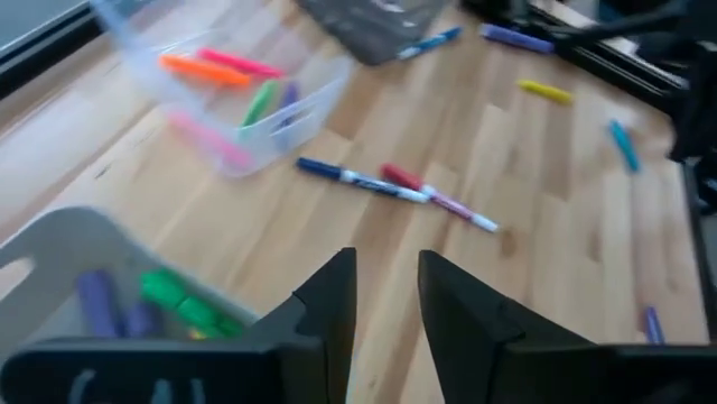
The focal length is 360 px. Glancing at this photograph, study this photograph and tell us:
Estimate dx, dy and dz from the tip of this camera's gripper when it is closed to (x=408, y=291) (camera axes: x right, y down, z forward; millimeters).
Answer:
(32, 57, 215)

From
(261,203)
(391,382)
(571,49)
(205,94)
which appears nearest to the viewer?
(391,382)

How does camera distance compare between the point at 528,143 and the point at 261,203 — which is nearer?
the point at 261,203

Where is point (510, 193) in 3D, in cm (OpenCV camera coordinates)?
(17.2, -1.4, 41.8)

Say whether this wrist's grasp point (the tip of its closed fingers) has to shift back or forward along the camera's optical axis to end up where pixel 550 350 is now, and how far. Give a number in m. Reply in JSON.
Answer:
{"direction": "back", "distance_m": 0.062}

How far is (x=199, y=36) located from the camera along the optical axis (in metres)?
0.400

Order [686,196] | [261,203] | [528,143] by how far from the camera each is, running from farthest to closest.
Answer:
1. [686,196]
2. [528,143]
3. [261,203]

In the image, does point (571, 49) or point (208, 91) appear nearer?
point (208, 91)

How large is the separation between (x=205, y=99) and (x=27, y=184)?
160 mm

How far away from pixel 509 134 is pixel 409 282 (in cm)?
26.0

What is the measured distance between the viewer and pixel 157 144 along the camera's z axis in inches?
12.78

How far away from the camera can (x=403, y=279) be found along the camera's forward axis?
0.328 meters

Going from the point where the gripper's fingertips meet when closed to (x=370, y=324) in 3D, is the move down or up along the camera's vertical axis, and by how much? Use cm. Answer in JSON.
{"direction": "down", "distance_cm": 8.0}

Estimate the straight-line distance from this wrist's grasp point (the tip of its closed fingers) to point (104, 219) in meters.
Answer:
0.191

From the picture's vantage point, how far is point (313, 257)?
31.5cm

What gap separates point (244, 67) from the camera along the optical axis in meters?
0.386

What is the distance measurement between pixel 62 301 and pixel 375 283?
228mm

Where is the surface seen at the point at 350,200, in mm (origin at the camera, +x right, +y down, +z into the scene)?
(-11, -5, 353)

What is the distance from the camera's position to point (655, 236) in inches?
17.86

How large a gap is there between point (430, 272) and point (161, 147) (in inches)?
12.29

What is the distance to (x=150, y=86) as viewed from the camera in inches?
13.83

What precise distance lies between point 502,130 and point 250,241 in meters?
0.344

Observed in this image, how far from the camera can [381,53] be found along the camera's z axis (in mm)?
460

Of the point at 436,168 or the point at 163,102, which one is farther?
the point at 436,168

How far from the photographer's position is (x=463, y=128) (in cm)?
45.0

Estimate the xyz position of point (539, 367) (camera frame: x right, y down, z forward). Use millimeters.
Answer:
(25, 22, 50)

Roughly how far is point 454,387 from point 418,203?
0.985 feet
